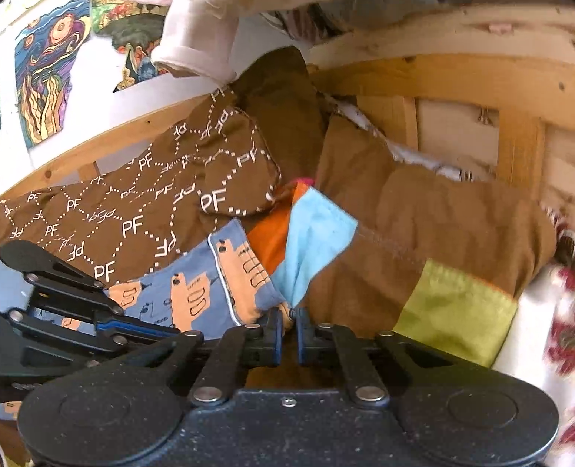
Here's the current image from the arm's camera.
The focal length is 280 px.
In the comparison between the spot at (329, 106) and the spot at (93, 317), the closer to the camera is the spot at (93, 317).
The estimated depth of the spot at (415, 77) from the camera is 10.7 inches.
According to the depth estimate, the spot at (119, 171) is 19.5 inches from the camera.
